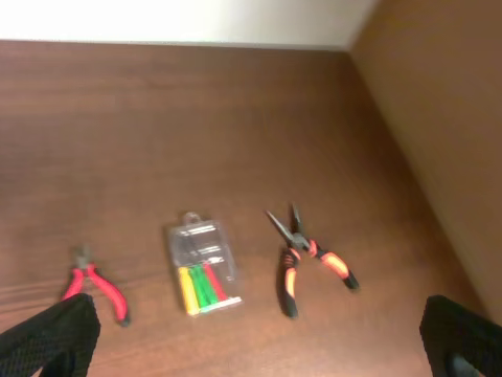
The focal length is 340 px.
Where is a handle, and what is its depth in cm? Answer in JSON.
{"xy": [109, 289], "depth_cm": 38.4}
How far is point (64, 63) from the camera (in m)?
0.53
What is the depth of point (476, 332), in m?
0.07
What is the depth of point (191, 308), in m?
0.40
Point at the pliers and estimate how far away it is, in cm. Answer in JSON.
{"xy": [299, 242], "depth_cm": 48.5}
